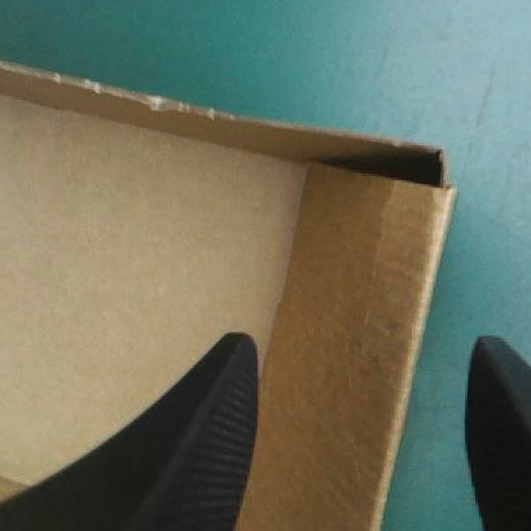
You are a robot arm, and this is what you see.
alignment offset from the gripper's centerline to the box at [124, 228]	left 107 millimeters, down 38 millimeters
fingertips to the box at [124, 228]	204 millimeters
